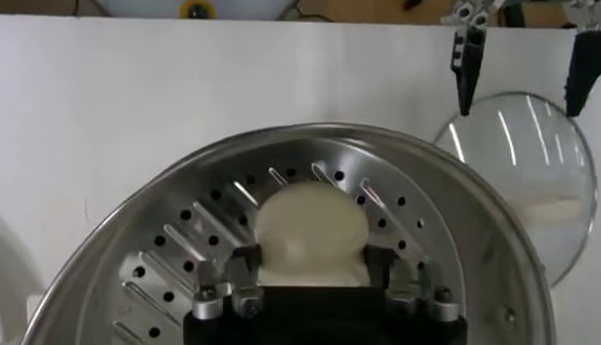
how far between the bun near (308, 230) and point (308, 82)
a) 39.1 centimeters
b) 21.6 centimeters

b

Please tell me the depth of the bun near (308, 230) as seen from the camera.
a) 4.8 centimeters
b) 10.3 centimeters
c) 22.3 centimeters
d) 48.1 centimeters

c

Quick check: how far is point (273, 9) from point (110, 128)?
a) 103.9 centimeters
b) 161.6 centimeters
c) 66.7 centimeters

c

